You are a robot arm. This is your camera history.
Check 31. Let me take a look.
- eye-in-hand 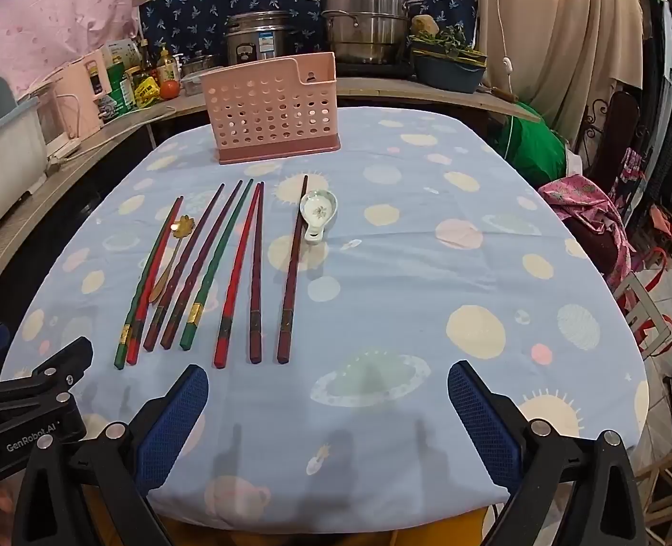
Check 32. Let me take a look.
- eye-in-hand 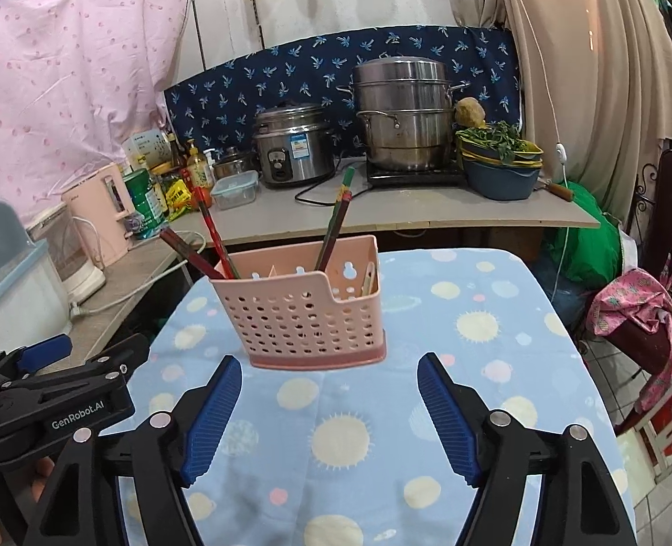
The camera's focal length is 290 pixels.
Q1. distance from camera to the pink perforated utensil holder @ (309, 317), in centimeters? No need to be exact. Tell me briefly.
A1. About 32 centimetres from the camera.

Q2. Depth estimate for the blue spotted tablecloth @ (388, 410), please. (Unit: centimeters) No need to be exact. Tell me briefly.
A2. It's 30 centimetres away.

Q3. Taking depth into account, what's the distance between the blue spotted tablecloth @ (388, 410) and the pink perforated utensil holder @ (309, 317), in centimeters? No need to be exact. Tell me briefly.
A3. It comes to 13 centimetres.

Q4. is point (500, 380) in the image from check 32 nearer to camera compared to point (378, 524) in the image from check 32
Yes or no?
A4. No.

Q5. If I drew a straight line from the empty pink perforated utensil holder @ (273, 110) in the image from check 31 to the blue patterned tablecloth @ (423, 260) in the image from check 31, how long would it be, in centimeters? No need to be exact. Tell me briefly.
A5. approx 28 centimetres

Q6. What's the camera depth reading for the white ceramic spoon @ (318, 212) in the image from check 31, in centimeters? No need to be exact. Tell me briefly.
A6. That's 29 centimetres.

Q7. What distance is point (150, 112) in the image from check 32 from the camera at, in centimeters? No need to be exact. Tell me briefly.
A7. Estimated at 91 centimetres.

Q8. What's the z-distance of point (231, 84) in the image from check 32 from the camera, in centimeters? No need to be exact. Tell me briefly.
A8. The depth is 95 centimetres.

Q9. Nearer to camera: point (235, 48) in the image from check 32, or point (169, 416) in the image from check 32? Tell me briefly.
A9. Point (169, 416) in the image from check 32 is closer to the camera.

